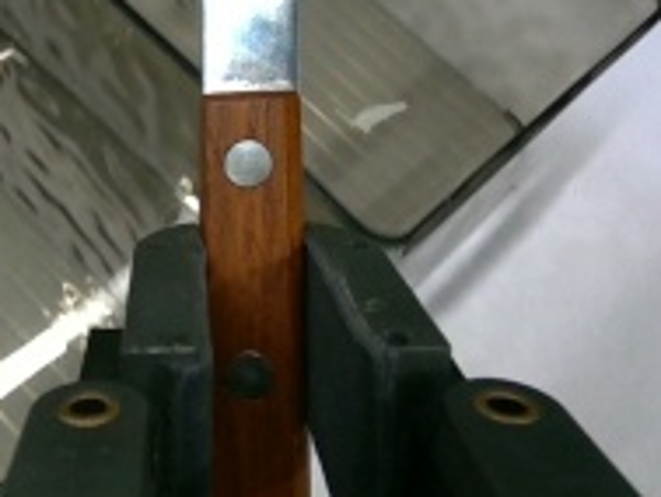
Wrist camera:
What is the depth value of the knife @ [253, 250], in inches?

3.5 inches

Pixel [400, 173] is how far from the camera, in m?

0.293 metres

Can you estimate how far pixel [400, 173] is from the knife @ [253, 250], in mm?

209 millimetres

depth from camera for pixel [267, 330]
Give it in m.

0.089 metres

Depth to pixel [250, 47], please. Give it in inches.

3.6 inches

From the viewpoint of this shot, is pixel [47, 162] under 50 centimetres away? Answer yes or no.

Yes

